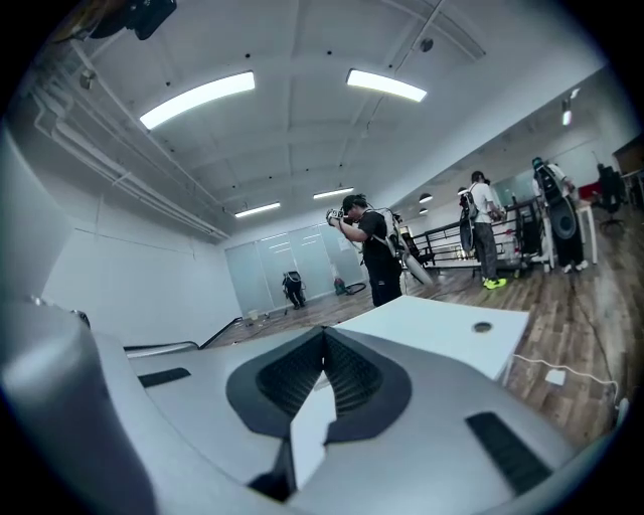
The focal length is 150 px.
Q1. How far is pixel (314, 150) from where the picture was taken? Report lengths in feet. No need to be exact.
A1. 10ft from the camera.

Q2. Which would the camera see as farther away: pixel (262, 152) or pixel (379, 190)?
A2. That would be pixel (379, 190).

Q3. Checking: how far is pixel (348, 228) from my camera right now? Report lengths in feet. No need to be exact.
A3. 4ft, roughly.

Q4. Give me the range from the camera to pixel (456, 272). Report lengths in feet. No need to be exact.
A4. Its depth is about 8ft.

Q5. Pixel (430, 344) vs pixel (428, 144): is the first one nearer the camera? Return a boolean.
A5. true

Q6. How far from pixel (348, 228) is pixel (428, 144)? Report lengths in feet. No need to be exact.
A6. My estimate is 10ft.

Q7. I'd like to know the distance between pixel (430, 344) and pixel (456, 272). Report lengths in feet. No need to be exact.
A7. It comes to 11ft.

